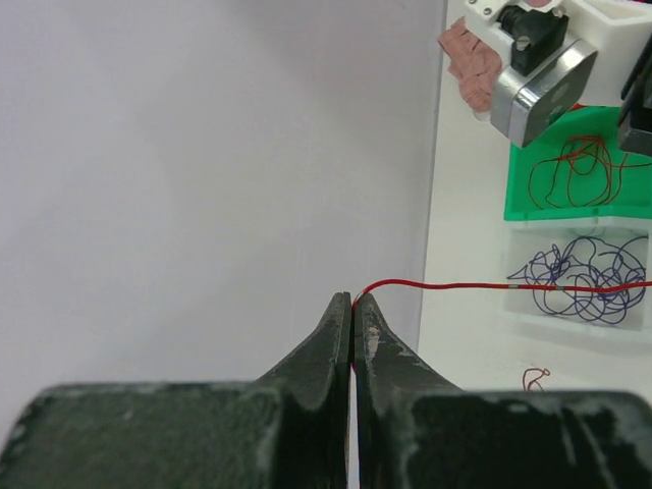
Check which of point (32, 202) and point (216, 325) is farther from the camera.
Point (216, 325).
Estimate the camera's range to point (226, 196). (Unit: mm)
677 millimetres.
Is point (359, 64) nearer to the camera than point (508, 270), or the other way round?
Point (508, 270).
